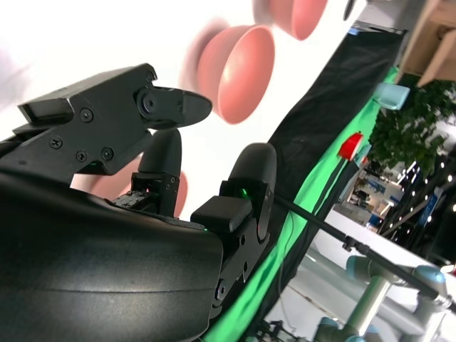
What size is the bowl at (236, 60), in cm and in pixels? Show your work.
True span ~ 10.2 cm
Edges: (217, 113), (252, 26)
Span in pixels = sqrt((252 - 217)**2 + (113 - 26)**2) = 94 px
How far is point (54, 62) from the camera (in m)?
0.213
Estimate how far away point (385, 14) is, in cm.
166.8
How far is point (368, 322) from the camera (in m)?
1.105
